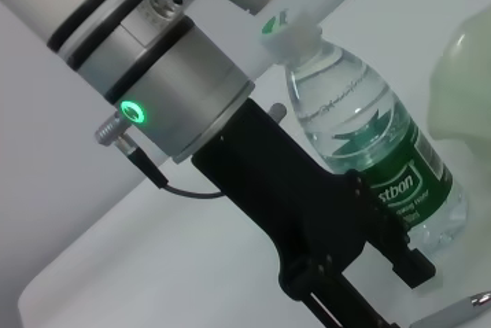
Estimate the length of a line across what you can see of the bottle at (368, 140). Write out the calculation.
True size ≈ 17.9 cm
Edge pixels: (279, 15), (444, 246)
Size in the image = sqrt((444 - 279)^2 + (246 - 15)^2) = 284 px
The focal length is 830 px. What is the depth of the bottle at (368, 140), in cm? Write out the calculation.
Depth = focal length * true size / size in the image = 830 * 17.9 / 284 = 52.3 cm
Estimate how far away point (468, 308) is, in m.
0.466
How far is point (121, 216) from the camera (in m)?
0.870
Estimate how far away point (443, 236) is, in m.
0.525
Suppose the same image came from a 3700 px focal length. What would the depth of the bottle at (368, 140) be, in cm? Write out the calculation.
Depth = focal length * true size / size in the image = 3700 * 17.9 / 284 = 233.2 cm
